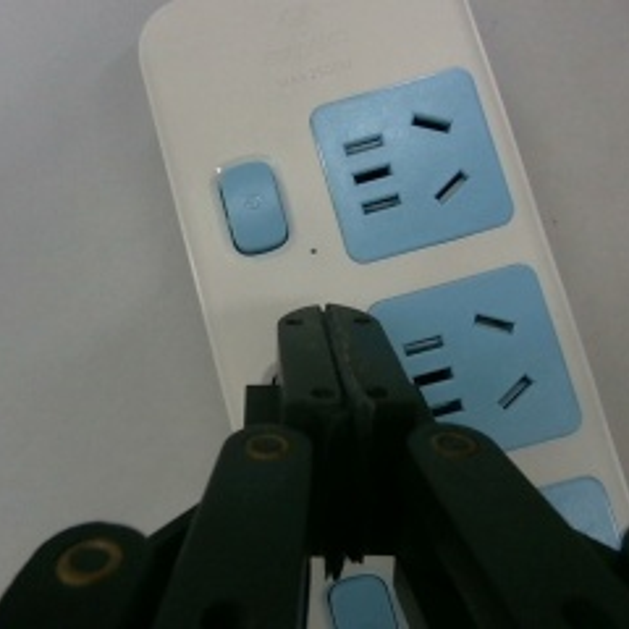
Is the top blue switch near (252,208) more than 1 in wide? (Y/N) N
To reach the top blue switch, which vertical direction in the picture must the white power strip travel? down
